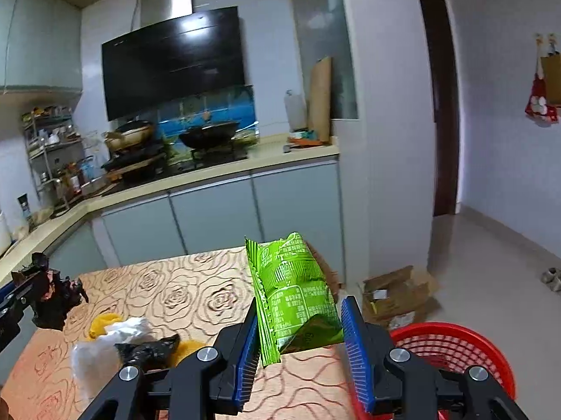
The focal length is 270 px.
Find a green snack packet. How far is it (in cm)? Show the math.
Pixel: (293, 293)
Endpoints: (256, 302), (330, 292)
Size in pixels = sqrt((330 - 256)^2 + (302 - 292)^2) = 75 px
Real size ≈ 3.1 cm
Distance from the camera = focal length * real size / size in pixels = 270 * 3.1 / 75 = 11.2 cm
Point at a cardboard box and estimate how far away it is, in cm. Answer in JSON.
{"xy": [393, 299], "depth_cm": 101.4}
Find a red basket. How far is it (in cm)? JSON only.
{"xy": [454, 347], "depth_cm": 32.0}
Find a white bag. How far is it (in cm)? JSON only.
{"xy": [95, 361], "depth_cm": 21.8}
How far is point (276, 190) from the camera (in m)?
1.125
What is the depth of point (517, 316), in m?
1.018
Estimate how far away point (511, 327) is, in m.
0.975
